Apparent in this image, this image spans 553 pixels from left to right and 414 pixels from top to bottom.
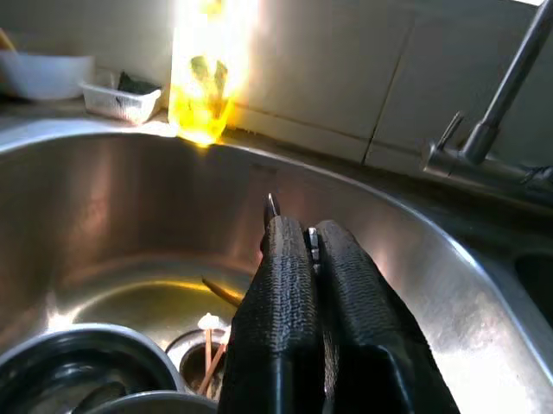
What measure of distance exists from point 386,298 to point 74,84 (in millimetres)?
473

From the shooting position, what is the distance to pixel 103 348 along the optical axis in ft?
1.056

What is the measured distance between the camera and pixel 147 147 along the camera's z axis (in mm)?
418

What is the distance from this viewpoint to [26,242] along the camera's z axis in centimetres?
34.5

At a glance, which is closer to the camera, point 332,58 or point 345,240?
point 345,240

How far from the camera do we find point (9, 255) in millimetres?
332

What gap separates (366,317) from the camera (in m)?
0.061

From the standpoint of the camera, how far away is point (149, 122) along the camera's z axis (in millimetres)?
440

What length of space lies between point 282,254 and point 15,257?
37.0cm

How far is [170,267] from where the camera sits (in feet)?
1.556

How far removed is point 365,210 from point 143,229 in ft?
0.911

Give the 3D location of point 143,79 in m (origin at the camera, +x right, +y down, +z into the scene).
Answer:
(-0.183, -0.168, 0.479)

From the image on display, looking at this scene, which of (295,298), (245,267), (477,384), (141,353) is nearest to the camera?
(295,298)

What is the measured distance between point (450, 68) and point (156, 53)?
0.368m

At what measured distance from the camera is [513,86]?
0.301 metres

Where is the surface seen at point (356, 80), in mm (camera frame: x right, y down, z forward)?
(97, -150, 433)

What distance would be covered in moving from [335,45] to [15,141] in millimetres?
353

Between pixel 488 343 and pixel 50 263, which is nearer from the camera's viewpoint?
pixel 488 343

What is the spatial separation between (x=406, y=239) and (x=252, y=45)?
0.299m

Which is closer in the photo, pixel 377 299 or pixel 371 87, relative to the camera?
pixel 377 299

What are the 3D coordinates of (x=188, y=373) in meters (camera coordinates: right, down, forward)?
(-0.103, 0.198, 0.405)

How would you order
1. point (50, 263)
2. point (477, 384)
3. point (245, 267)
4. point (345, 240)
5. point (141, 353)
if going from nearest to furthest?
point (345, 240), point (477, 384), point (141, 353), point (50, 263), point (245, 267)

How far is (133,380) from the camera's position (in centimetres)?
31.6
